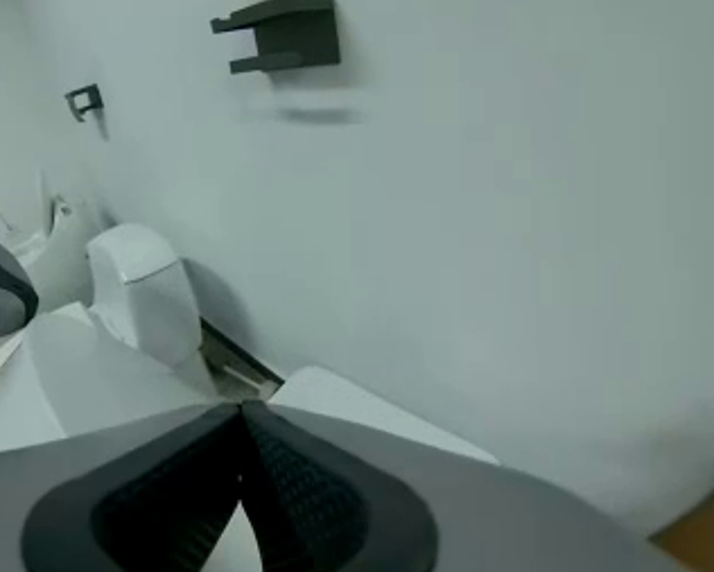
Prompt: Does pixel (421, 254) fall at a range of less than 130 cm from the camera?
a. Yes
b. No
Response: a

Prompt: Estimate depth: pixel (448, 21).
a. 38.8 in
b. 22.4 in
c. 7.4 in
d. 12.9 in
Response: d

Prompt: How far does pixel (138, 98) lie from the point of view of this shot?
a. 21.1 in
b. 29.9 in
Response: b

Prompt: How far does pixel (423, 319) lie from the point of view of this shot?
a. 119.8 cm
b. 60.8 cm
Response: b

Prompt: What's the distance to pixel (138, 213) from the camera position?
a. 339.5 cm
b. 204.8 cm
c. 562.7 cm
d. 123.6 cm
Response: d

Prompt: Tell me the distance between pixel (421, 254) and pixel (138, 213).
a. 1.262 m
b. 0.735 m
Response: a

